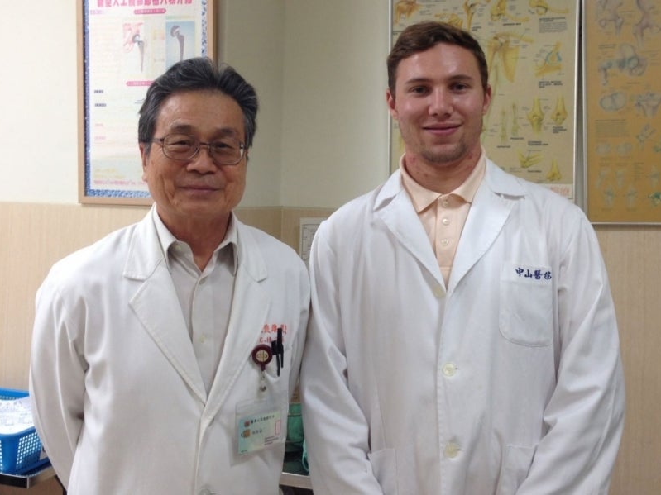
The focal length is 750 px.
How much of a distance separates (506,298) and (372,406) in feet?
1.28

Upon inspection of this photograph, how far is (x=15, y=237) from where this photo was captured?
115 inches

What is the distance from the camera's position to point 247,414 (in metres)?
1.54

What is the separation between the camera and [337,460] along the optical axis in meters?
1.67

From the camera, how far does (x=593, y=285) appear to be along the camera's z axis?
1618 mm

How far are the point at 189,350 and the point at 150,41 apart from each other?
4.83 feet

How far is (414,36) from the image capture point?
1.71 m

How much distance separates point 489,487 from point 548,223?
60 cm

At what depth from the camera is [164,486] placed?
1481 mm

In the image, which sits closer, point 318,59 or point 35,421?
point 35,421

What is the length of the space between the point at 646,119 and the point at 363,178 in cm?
101

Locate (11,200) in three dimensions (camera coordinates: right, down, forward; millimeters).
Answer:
(-1251, -185, 2945)

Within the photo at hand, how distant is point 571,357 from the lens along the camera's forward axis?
159 cm

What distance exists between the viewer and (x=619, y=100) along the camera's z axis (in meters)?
2.52

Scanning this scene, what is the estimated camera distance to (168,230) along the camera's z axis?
1.61 m

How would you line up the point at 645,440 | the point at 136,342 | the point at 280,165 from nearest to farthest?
the point at 136,342
the point at 645,440
the point at 280,165

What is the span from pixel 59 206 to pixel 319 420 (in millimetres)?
1612

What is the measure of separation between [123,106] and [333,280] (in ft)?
4.21

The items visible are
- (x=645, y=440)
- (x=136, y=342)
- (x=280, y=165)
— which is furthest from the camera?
(x=280, y=165)

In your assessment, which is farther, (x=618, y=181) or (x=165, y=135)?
(x=618, y=181)

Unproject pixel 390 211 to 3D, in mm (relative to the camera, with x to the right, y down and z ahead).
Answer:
(144, -85, 1790)

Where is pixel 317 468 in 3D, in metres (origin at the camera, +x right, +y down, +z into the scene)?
(-0.03, 0.51, 1.73)

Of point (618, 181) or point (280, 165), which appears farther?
point (280, 165)
